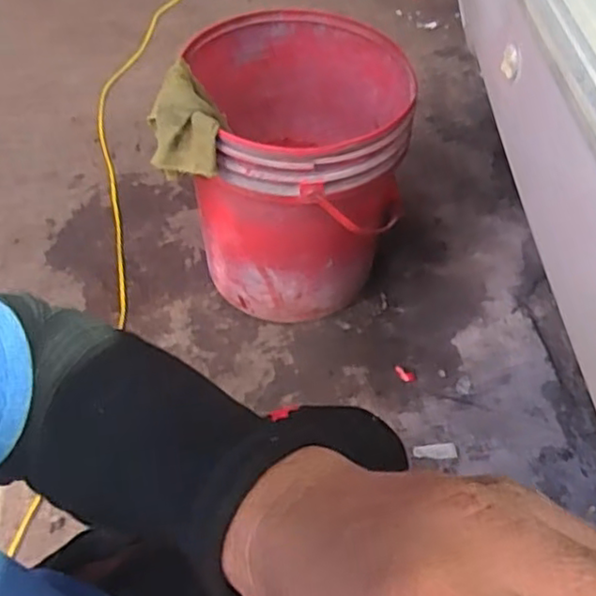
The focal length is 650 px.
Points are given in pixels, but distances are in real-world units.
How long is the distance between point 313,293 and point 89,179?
0.529 meters

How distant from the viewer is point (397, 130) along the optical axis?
77.2cm

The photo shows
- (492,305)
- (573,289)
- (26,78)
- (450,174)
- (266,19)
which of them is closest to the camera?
(573,289)

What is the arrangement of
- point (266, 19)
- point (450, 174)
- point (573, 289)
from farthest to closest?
point (450, 174) > point (266, 19) > point (573, 289)

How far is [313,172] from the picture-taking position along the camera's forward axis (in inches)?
29.61

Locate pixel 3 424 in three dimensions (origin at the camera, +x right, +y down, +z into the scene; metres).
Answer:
(-0.130, 0.054, 0.305)

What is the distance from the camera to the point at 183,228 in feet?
3.776

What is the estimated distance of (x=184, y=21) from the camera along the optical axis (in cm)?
162.2

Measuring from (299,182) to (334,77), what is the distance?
0.974ft

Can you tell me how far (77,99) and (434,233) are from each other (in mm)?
811

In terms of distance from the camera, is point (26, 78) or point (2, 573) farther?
point (26, 78)

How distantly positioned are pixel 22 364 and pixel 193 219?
2.946 ft

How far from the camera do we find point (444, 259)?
1129 millimetres

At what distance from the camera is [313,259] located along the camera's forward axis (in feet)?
2.959

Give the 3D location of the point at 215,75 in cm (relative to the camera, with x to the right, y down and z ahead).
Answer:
(-12.1, -32.8, 92.9)

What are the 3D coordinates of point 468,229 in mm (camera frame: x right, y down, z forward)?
(312, -129, 1170)

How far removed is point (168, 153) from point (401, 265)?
18.91 inches

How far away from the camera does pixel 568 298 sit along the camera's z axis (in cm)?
71.9

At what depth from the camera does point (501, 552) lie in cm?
16.1

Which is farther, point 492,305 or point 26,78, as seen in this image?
point 26,78

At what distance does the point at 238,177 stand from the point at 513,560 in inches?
25.99

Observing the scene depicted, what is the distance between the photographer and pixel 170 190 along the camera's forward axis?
3.959ft
